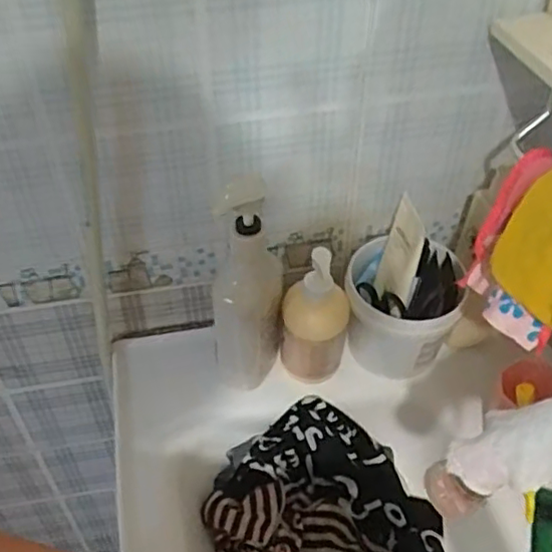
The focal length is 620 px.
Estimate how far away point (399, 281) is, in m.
0.624
